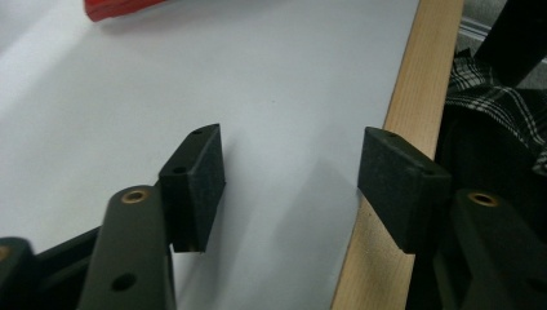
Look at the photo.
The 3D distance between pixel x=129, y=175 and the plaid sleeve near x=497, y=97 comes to 8.8 in.
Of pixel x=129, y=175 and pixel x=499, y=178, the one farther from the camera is pixel x=499, y=178.
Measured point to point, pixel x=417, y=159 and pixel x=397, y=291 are 2.1 in apart.
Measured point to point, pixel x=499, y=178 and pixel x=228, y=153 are 6.6 in apart.
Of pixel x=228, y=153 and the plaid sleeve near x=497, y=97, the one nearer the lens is pixel x=228, y=153.
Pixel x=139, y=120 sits 4.7 in from the camera.
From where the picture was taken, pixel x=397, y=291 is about 4.0 in away.
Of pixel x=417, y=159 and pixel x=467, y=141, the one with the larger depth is pixel x=467, y=141.
